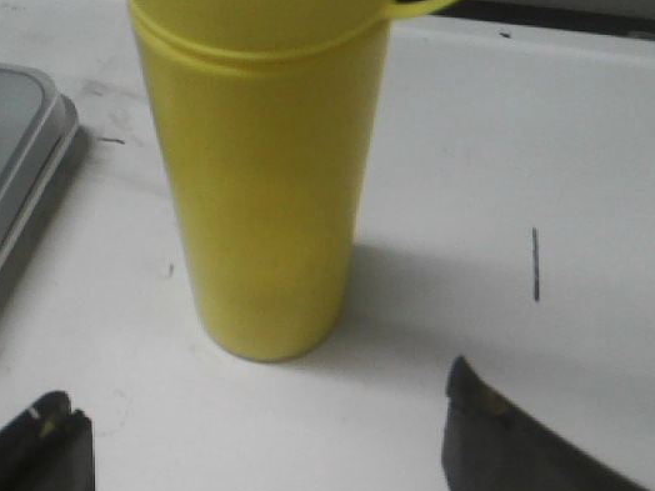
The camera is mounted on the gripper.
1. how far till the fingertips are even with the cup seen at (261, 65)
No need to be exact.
Still 0.04m.
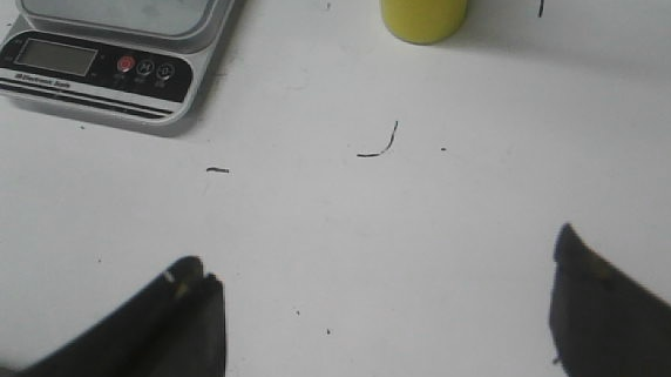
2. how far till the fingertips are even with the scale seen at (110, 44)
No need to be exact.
Still 0.30m.
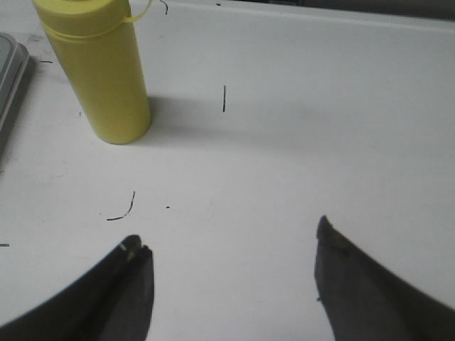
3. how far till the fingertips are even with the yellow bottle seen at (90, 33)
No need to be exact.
Still 0.15m.
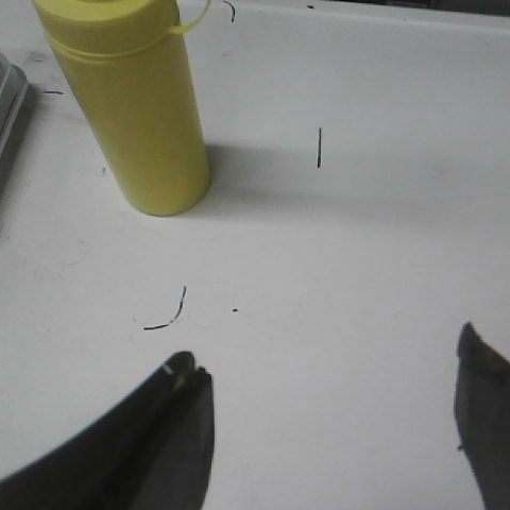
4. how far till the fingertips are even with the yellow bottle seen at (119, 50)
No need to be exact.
Still 0.15m.
